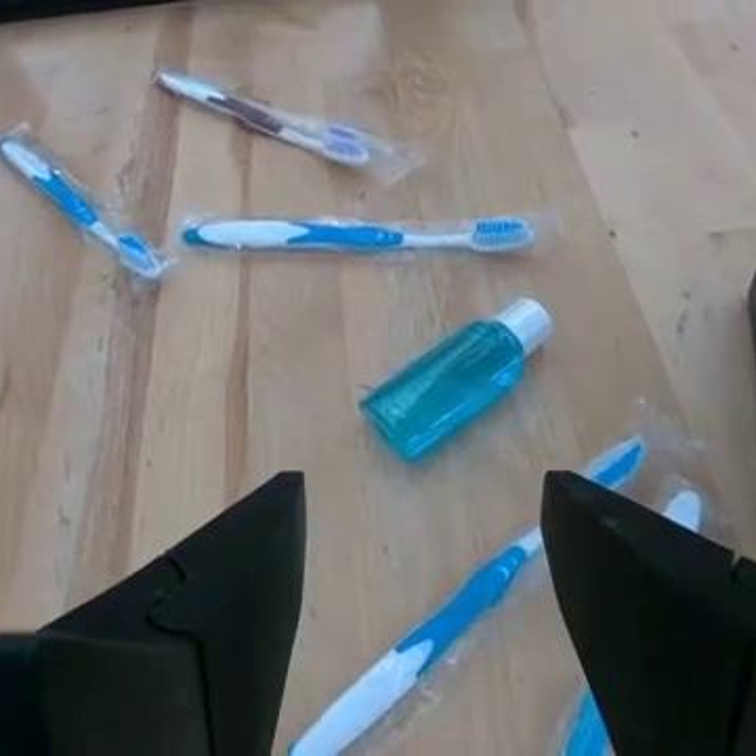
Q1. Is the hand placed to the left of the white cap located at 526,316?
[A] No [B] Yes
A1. B

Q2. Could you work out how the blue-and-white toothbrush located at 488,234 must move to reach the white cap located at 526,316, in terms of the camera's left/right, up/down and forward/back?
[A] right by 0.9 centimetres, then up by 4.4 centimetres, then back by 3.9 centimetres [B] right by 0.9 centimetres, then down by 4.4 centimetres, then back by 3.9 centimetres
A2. B

